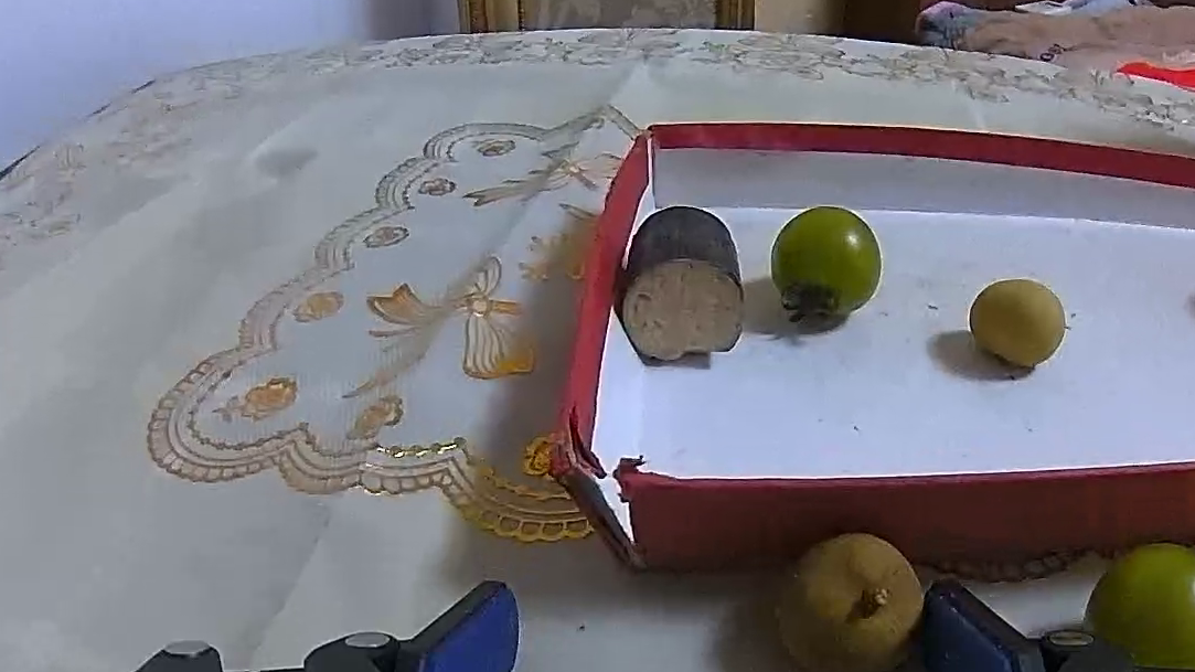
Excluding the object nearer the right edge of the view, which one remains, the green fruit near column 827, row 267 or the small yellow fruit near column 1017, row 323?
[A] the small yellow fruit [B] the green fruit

B

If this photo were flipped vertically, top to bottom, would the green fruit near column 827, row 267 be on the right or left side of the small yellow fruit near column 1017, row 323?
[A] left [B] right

A

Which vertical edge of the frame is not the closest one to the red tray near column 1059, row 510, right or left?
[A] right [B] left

B

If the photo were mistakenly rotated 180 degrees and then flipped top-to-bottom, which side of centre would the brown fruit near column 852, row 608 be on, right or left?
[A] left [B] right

A

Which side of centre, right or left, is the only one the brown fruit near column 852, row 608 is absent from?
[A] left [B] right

A

